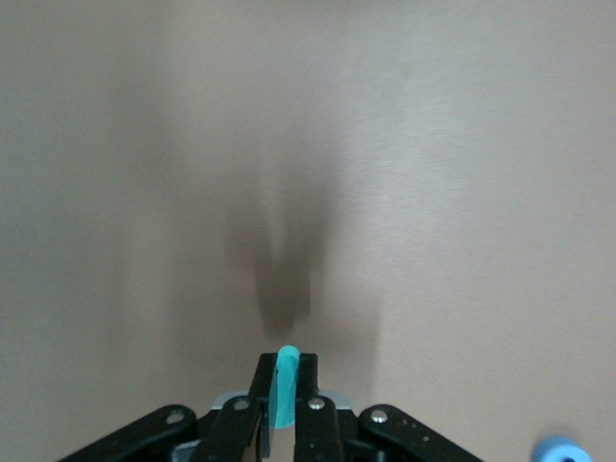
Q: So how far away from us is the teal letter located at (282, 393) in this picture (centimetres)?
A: around 14.4 cm
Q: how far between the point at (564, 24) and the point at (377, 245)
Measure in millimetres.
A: around 124 mm
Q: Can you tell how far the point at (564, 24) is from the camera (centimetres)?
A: around 15.9 cm
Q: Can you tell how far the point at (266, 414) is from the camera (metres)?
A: around 0.125 m
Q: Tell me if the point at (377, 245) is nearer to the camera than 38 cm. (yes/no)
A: yes
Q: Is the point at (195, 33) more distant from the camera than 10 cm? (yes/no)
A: yes
